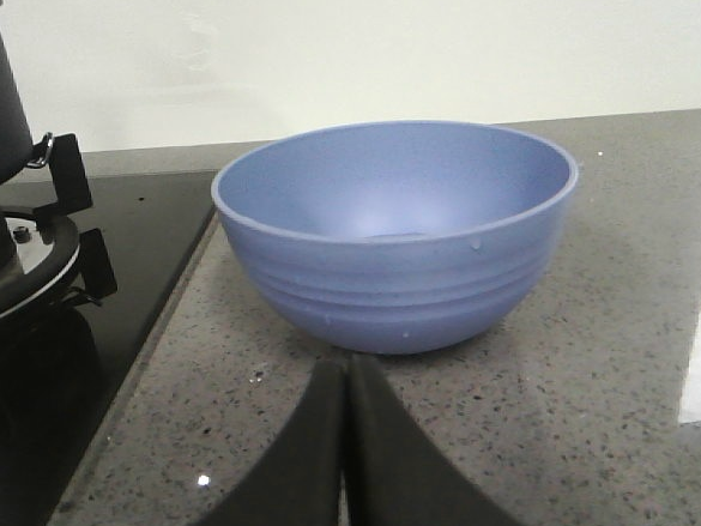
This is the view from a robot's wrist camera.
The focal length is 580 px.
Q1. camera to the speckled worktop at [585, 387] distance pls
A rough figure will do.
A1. ~23 centimetres.

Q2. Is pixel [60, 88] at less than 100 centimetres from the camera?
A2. Yes.

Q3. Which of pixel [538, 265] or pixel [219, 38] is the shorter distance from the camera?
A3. Pixel [538, 265].

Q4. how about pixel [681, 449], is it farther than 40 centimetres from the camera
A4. No.

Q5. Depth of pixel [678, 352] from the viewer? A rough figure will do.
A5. ~24 centimetres.

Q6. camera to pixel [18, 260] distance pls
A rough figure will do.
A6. ~34 centimetres.

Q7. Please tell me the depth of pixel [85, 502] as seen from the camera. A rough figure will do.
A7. ~20 centimetres.

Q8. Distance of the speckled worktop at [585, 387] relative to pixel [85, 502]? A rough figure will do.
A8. ~18 centimetres.

